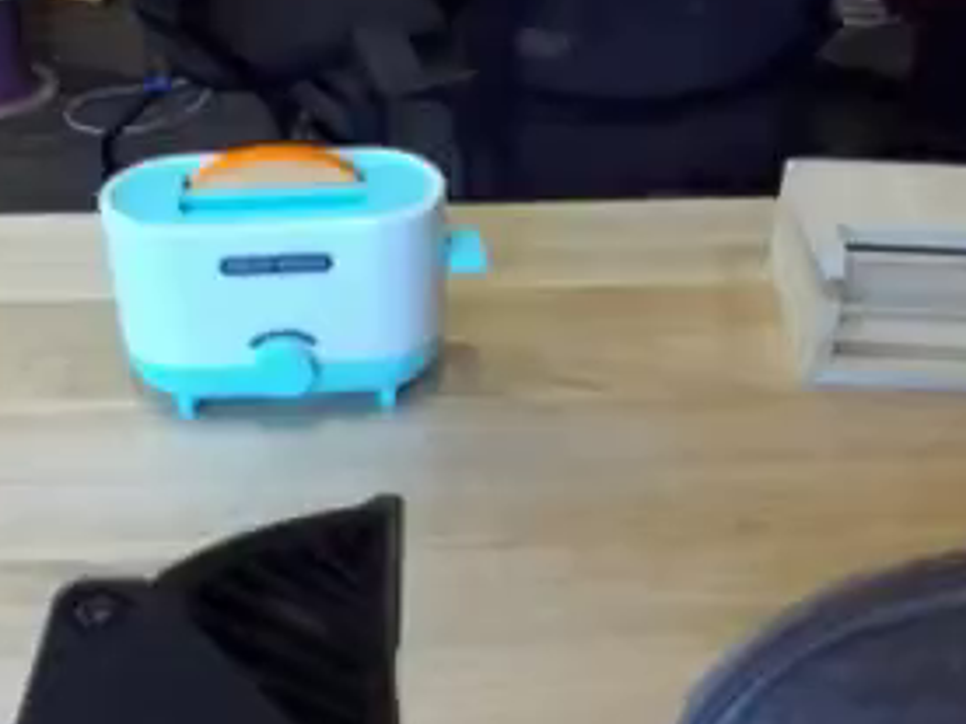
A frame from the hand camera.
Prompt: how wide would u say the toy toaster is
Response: 102 millimeters

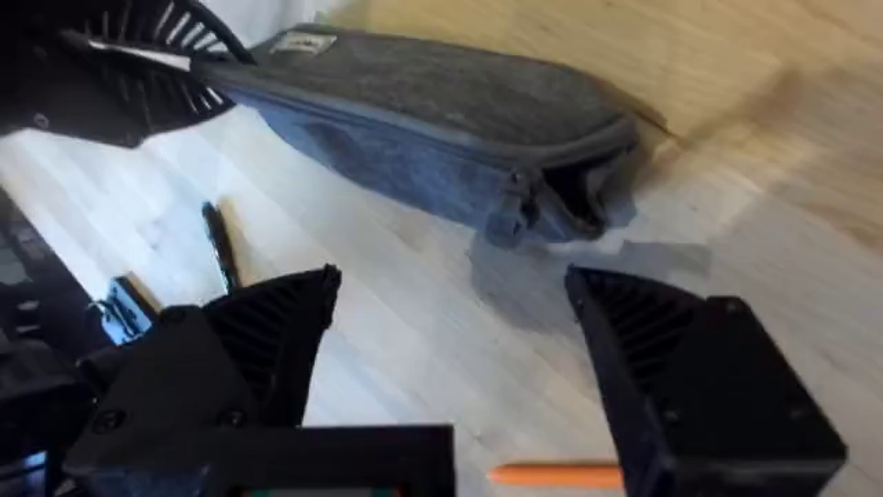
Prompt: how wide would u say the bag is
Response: 81 millimeters

